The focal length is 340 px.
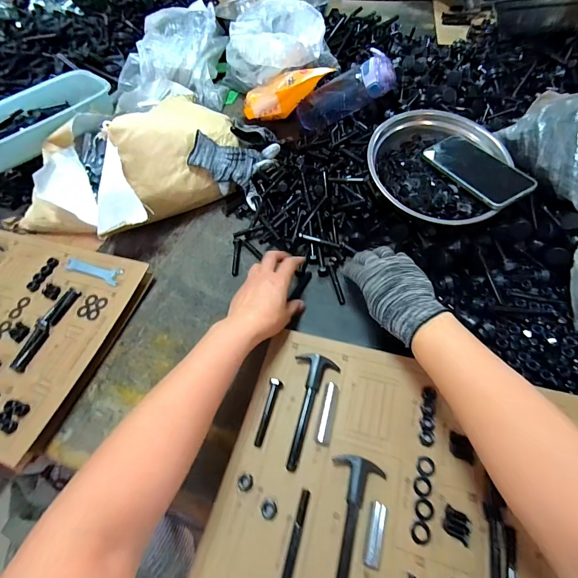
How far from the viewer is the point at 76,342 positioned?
0.502 m

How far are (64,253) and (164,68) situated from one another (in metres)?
0.511

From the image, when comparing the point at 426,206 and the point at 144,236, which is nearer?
the point at 426,206

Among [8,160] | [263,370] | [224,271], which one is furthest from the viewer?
[8,160]

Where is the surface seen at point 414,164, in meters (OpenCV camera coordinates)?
(0.205, -0.203, 0.533)

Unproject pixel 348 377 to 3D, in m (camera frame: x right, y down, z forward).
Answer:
(0.076, 0.111, 0.430)

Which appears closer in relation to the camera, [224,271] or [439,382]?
[439,382]

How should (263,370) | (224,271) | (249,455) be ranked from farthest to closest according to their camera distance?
(224,271)
(263,370)
(249,455)

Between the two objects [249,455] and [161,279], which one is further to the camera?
[161,279]

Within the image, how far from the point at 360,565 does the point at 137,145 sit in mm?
622

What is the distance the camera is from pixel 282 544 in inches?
13.66

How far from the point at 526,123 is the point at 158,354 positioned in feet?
2.206

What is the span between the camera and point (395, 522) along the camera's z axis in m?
0.350

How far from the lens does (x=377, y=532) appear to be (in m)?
0.340

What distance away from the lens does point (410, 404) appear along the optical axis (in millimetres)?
403

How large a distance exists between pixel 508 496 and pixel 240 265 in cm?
44.7

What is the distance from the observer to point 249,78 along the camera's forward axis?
78.7cm

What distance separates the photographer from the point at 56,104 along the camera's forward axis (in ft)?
2.617

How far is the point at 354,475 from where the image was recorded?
36.4cm

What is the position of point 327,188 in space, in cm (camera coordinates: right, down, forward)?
(6.9, -18.0, 58.6)

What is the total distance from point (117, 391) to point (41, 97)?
2.481 feet

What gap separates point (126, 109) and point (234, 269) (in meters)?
0.506

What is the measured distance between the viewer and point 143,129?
54.0 centimetres
